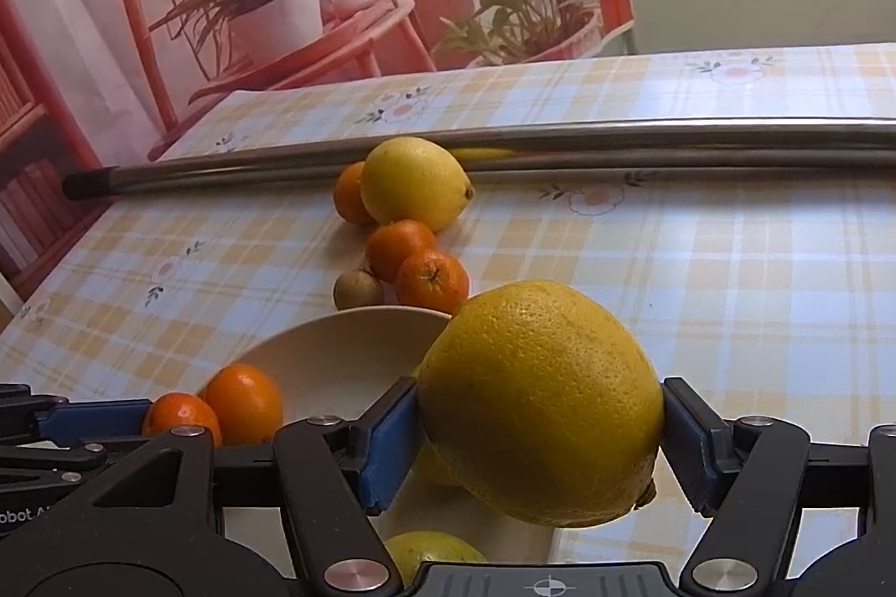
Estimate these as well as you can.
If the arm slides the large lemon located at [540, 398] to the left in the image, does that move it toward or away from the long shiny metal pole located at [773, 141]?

Away from.

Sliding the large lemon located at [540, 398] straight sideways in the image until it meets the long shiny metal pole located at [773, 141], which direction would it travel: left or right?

Right.

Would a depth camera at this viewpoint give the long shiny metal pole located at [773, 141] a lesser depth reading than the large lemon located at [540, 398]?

No.

